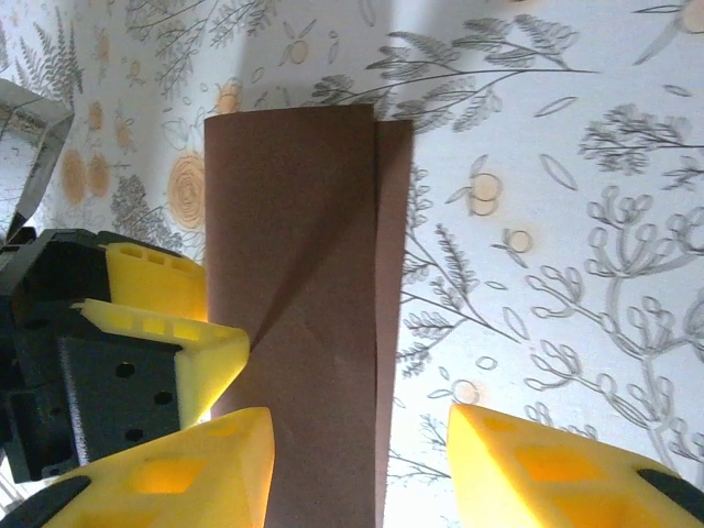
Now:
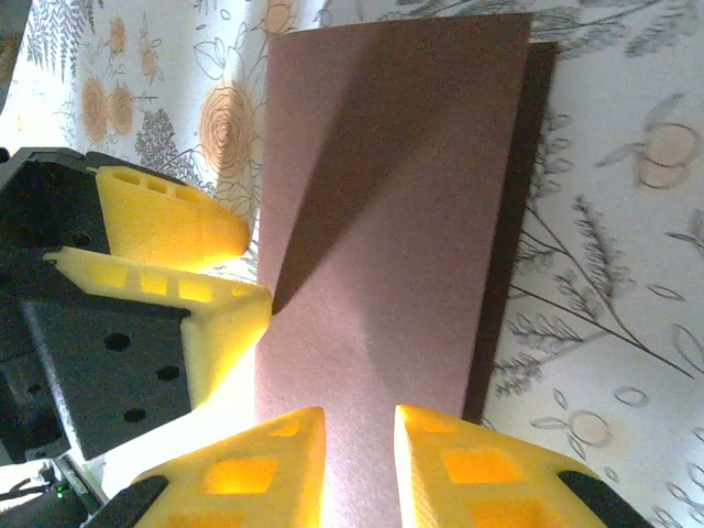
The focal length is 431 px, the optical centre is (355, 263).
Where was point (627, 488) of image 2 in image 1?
hidden
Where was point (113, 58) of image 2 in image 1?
[91, 134]
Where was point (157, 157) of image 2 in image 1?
[131, 215]
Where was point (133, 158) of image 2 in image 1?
[109, 217]
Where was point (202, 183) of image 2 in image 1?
[171, 233]
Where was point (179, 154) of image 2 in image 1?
[151, 211]
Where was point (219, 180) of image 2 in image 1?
[185, 231]
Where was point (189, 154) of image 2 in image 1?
[159, 211]
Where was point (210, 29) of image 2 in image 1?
[175, 111]
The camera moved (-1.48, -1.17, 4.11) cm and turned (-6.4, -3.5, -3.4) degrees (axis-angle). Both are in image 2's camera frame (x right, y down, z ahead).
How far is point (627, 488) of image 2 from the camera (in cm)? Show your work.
In image 1: hidden, so can't triangulate
Depth ≈ 10.4 cm
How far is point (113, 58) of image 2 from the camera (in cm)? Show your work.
In image 1: (91, 134)
Lens distortion: small
Corrected for the turn = (91, 134) rotated by (6.4, 3.5, 3.4) degrees = (125, 70)
Shift in x = 125 - 113 = 12 px
Pixels from centre = 125 - 355 = -230 px
Depth = (focal length * move right - pixels from centre * move ahead) / shift = (431 * (-1.48) - (-230) * 4.11) / 12 = (-637.88 - (-945.3)) / 12 = 307.42 / 12 = 25.6 cm
